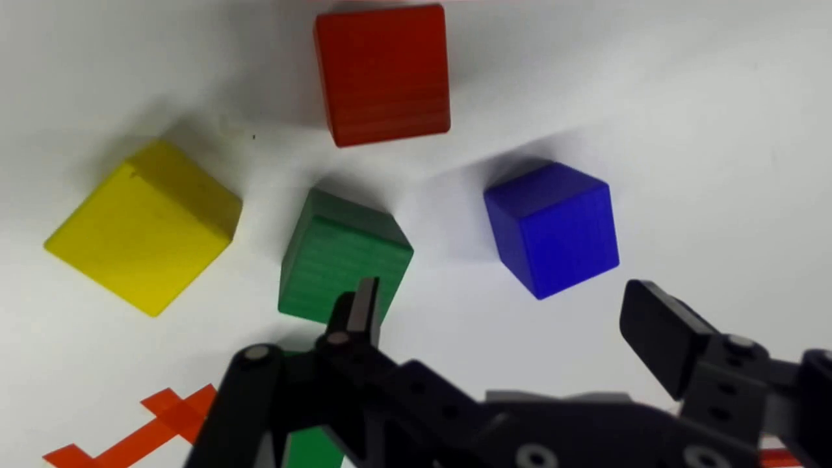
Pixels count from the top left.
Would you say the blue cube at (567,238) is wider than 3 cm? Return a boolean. True
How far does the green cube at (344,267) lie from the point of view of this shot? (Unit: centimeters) In this image, the depth of the green cube at (344,267) is roughly 20.1 cm.
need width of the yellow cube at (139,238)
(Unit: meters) The estimated width of the yellow cube at (139,238) is 0.066 m.
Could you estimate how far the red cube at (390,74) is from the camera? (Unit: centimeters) The z-distance from the camera to the red cube at (390,74) is 17.6 cm.
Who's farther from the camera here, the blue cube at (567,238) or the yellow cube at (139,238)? For the blue cube at (567,238) versus the yellow cube at (139,238), the deeper object is the blue cube.
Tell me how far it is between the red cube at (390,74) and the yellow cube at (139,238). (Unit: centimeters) A straight line from the red cube at (390,74) to the yellow cube at (139,238) would be 11.9 cm long.
